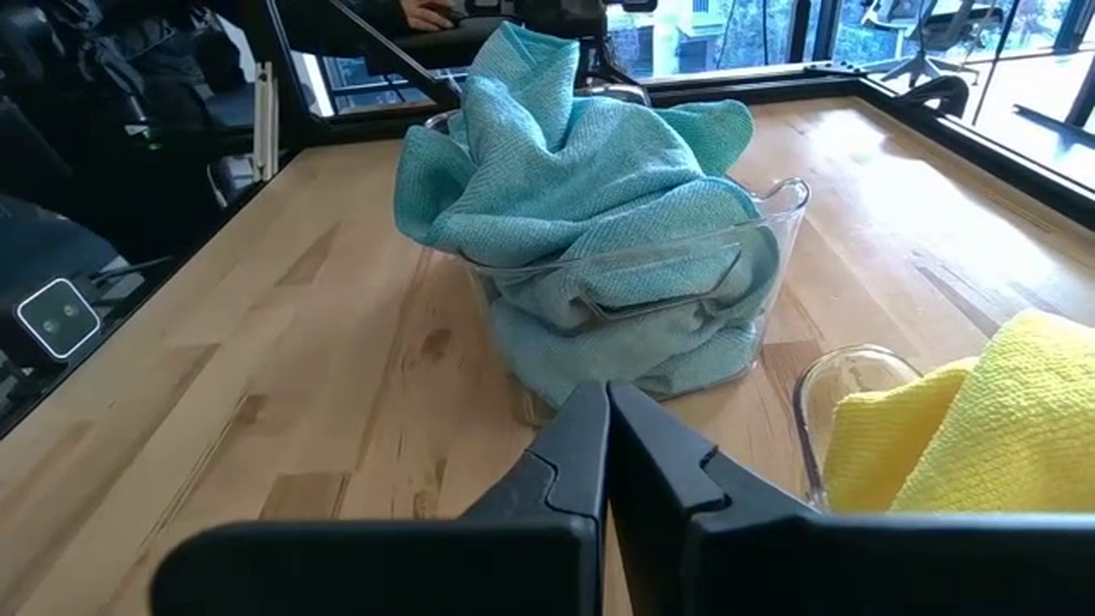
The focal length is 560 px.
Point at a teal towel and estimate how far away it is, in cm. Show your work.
Position in the image: (565, 178)
Endpoints: (400, 162), (764, 297)
Apparent size = sqrt((764 - 400)^2 + (297 - 162)^2) = 388 px
Real size ≈ 19.5 cm
Depth = focal length * real size / apparent size = 560 * 19.5 / 388 = 28.1 cm
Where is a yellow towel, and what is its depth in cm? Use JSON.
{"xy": [970, 442], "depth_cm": 13.4}
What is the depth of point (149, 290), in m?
0.457
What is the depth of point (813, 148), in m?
0.578
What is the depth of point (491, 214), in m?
0.249
